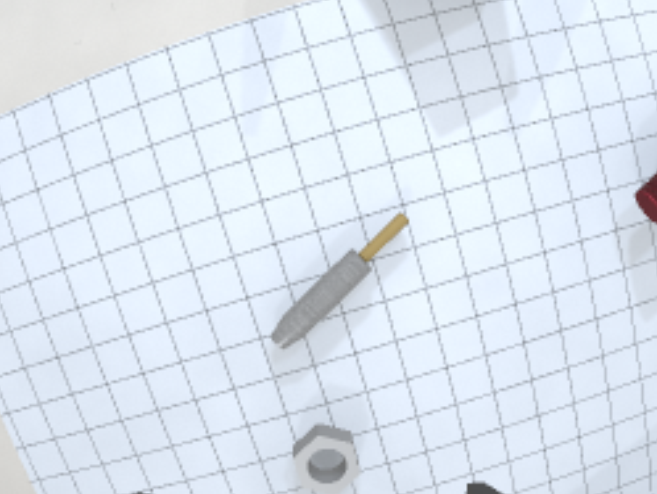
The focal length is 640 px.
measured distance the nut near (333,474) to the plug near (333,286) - 63 millimeters.
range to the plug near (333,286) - 186 millimeters.
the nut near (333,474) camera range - 198 millimeters.
